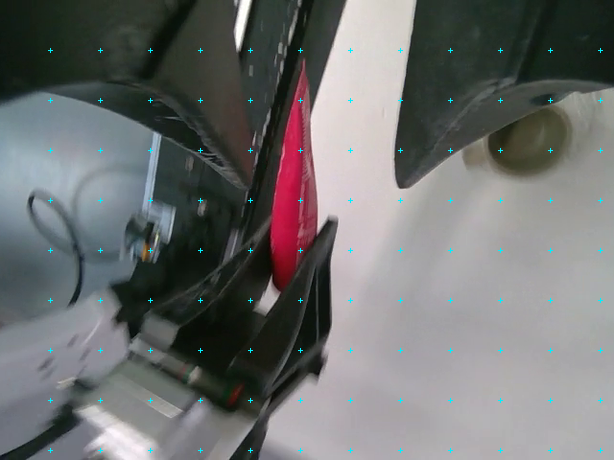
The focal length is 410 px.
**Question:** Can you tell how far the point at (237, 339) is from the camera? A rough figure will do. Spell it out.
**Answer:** Nine inches.

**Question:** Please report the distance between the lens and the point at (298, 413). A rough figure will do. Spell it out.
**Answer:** Twenty-three inches.

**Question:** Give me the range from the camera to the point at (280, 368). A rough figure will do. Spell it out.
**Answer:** Eight inches.

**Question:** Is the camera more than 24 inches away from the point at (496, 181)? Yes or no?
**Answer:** No.

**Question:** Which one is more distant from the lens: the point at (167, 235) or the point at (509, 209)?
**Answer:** The point at (167, 235).

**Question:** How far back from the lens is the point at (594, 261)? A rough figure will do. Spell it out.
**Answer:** Sixteen inches.

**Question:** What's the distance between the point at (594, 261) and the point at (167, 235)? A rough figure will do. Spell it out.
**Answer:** Nineteen inches.

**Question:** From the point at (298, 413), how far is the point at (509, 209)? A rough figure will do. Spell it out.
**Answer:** Sixteen inches.

